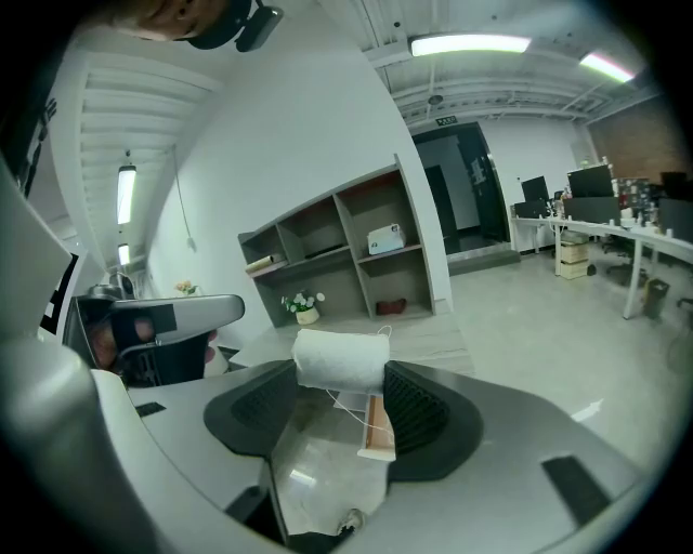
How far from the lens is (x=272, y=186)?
28.97 inches

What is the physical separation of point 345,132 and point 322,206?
1.123ft

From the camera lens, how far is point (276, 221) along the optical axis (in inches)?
25.95

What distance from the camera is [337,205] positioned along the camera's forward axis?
0.556m

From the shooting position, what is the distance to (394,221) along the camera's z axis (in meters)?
0.605

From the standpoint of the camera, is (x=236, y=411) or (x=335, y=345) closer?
(x=236, y=411)

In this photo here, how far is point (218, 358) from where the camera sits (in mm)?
1231

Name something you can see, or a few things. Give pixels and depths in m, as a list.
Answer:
- white roll (340,359): 0.094 m

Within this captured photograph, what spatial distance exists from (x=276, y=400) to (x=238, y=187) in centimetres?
114.1

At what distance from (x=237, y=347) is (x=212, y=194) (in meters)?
1.412

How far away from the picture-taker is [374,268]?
0.701m

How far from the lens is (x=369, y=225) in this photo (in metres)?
0.645

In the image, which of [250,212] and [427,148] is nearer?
[250,212]

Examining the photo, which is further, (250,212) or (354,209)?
(250,212)

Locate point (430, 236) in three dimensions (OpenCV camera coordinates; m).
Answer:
(0.333, -0.168, 0.578)

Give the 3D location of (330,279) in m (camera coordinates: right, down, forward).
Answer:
(-0.068, 0.000, 0.796)

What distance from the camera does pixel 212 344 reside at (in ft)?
4.103

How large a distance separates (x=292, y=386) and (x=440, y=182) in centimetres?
437.9
